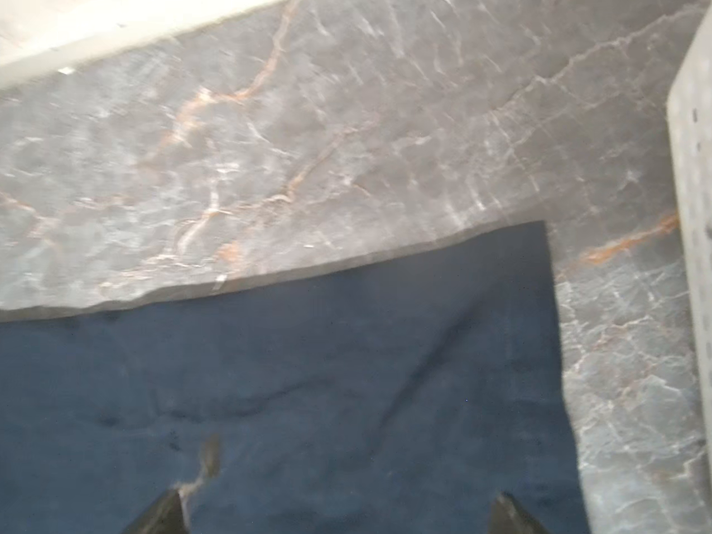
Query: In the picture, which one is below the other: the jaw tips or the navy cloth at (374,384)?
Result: the jaw tips
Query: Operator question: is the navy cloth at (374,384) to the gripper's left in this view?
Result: no
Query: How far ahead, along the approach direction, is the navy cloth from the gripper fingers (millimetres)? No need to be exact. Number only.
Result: 92
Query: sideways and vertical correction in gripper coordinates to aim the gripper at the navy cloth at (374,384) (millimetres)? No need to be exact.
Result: 18 right, 39 down
